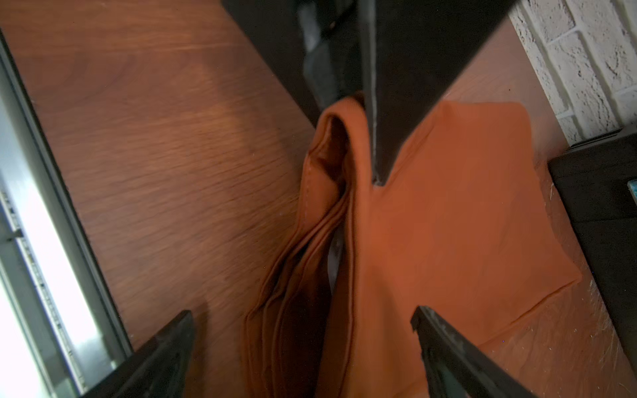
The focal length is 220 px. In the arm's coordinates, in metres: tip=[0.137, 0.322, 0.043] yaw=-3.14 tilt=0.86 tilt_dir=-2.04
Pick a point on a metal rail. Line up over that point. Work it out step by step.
Metal rail: pixel (45, 275)
Going straight down, the gripper lands at: (286, 312)
Error right in the picture ≈ -0.098 m
Error up in the picture ≈ 0.017 m
Picture right, in the arm's axes = (cos(yaw), sin(yaw)) = (cos(-3.14), sin(-3.14)) = (-1.000, -0.002)
Picture up, in the arm's axes = (-sin(yaw), cos(yaw)) = (0.002, -1.000)
Move = error right × picture right + error up × picture up = -0.098 × (-1.000, -0.002) + 0.017 × (0.002, -1.000) = (0.098, -0.017) m
New position = tip + move = (0.137, 0.322) + (0.098, -0.017) = (0.235, 0.305) m
Length of the move = √(0.098² + (-0.017)²) = 0.099 m
Lined up to begin with (within 0.02 m)? 0.099 ≥ 0.02, so no
